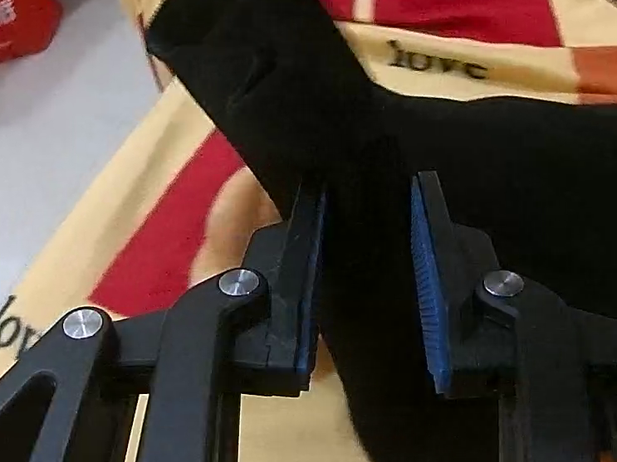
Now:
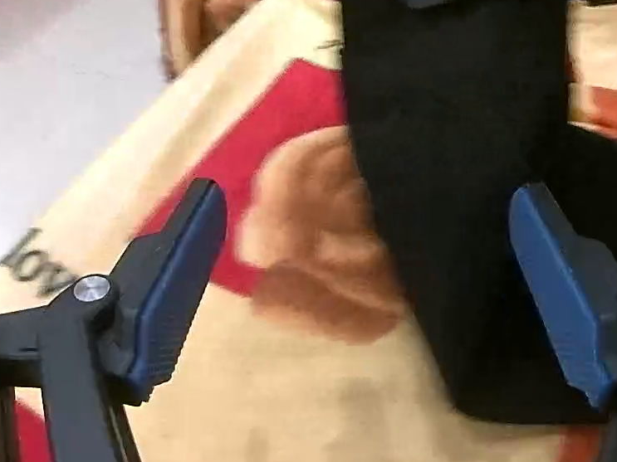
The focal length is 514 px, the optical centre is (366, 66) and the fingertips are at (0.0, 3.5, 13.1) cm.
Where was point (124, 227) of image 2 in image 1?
[87, 285]
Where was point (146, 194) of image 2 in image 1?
[106, 249]
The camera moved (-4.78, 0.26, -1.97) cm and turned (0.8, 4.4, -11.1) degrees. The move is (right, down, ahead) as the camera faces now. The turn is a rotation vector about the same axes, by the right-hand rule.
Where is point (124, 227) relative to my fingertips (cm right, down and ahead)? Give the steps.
Match in image 1: (87, 285)
Lens distortion: too large to triangulate
Depth ≈ 18.8 cm
Right of the camera ≈ -10.0 cm
Down from the camera ≈ 6.7 cm
Offset = (right, down, depth) - fingertips = (-10.0, 6.7, 18.8) - (0.0, 3.5, 13.1) = (-10.0, 3.2, 5.7) cm
Would closing now pinch that exact spot? no
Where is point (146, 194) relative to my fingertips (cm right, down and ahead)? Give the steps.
Match in image 1: (106, 249)
Lens distortion: too large to triangulate
Depth ≈ 20.4 cm
Right of the camera ≈ -9.5 cm
Down from the camera ≈ 5.6 cm
Offset = (right, down, depth) - fingertips = (-9.5, 5.6, 20.4) - (0.0, 3.5, 13.1) = (-9.5, 2.1, 7.3) cm
Would closing now pinch that exact spot? no
